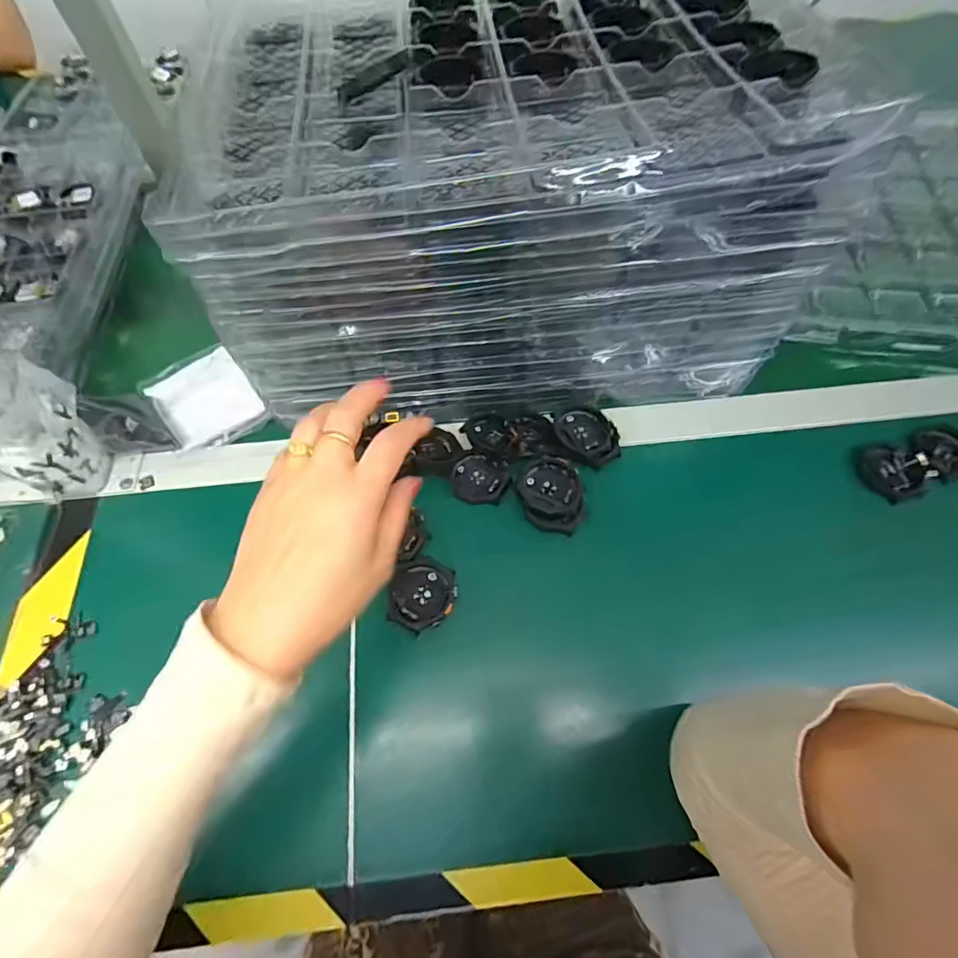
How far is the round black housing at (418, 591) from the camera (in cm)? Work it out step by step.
Edge pixels: (419, 556), (419, 634)
Real size ≈ 5.8 cm
Size in pixels = 634 - 556 = 78 px
Focal length ≈ 500 px
Depth = focal length * real size / size in pixels = 500 * 5.8 / 78 = 37.2 cm
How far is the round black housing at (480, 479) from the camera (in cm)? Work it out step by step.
Edge pixels: (448, 480), (510, 480)
Real size ≈ 5.2 cm
Size in pixels = 510 - 448 = 62 px
Depth = focal length * real size / size in pixels = 500 * 5.2 / 62 = 41.9 cm
